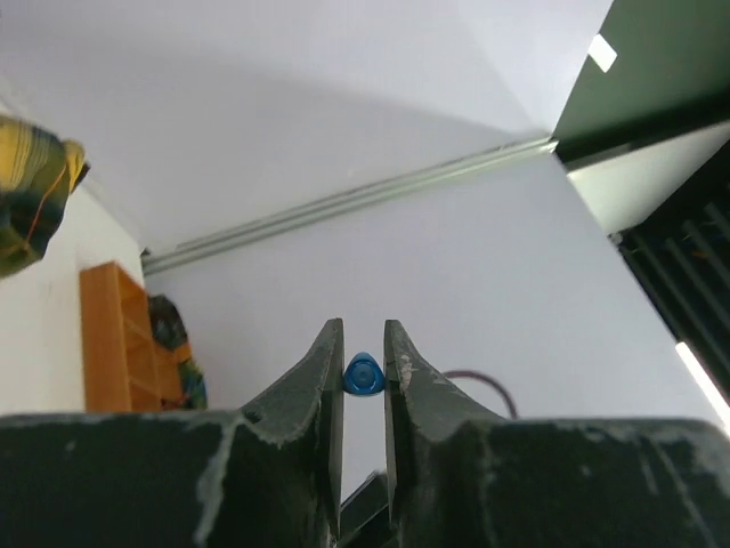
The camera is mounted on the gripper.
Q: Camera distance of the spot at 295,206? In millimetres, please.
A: approximately 949 millimetres
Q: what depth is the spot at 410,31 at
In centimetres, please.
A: approximately 67.1 centimetres
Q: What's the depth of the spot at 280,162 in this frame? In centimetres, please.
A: approximately 81.6 centimetres
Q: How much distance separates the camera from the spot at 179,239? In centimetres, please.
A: approximately 90.3 centimetres
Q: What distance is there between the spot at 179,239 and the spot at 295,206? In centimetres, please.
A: approximately 24.6 centimetres
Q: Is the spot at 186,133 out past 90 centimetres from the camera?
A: nope
